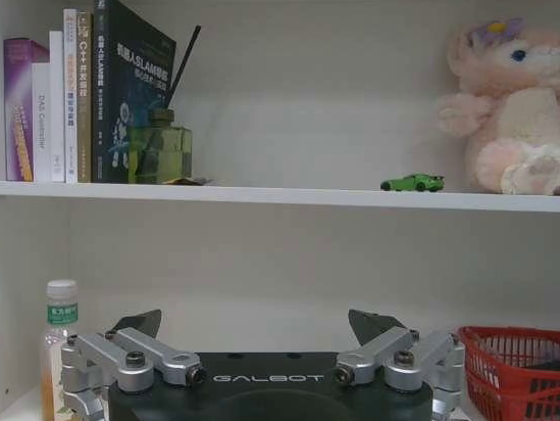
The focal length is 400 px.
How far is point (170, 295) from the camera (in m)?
0.764
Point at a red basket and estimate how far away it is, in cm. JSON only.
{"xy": [514, 378], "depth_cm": 54.1}
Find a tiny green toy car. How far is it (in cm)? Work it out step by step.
Pixel: (413, 183)
Edges: (382, 182), (444, 182)
Size in pixels = 444 - 382 = 62 px
Actual size ~ 7.9 cm
Distance = focal length * actual size / size in pixels = 400 * 7.9 / 62 = 51.0 cm
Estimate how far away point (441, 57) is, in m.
0.670
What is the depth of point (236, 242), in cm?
74.0
